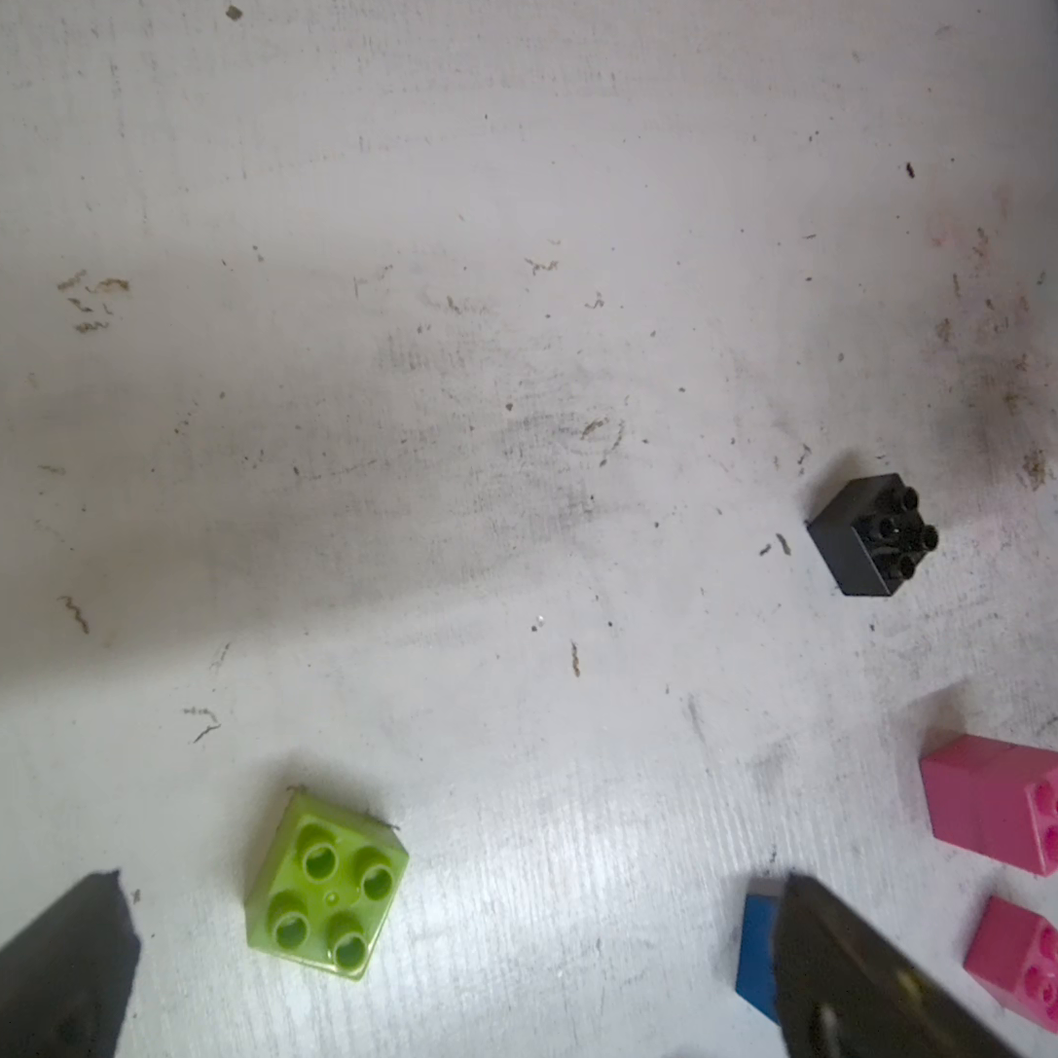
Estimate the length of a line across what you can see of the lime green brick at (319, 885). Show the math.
Real size ≈ 3.4 cm
Edges: (263, 863), (387, 912)
Size in the image = √((387 − 263)² + (912 − 863)²) = 133 px
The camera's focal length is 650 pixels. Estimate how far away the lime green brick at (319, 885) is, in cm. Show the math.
Depth = focal length × real size / size in the image = 650 × 3.4 / 133 = 16.6 cm
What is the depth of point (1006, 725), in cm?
28.2
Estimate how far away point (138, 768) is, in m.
0.169
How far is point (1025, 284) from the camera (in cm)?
30.0
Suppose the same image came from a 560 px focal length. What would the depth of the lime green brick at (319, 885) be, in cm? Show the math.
Depth = focal length × real size / size in the image = 560 × 3.4 / 133 = 14.3 cm
